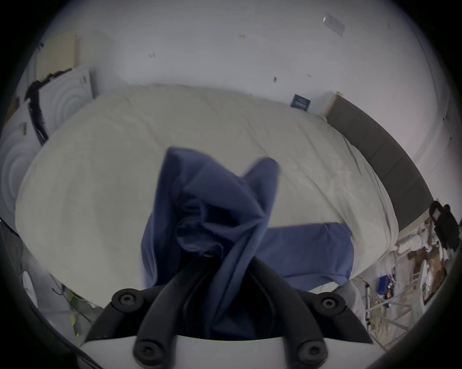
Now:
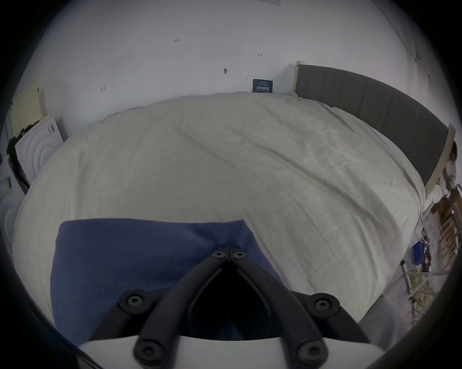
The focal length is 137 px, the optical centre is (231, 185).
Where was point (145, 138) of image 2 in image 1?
[229, 140]
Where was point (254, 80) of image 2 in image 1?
[295, 95]
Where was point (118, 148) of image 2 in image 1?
[204, 141]
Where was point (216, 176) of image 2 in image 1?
[290, 193]
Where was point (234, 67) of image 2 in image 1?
[283, 79]
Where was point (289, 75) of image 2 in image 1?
[325, 100]
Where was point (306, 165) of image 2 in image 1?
[328, 197]
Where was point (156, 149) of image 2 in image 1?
[246, 158]
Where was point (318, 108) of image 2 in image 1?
[341, 143]
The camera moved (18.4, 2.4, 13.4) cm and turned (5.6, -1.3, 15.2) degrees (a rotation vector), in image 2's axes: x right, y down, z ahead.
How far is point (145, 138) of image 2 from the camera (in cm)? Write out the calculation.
Match in image 1: (229, 140)
Lens distortion: too large to triangulate
Estimated depth: about 28.2 cm
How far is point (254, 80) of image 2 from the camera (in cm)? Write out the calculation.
Match in image 1: (295, 95)
Lens distortion: too large to triangulate
Estimated depth: about 86.4 cm
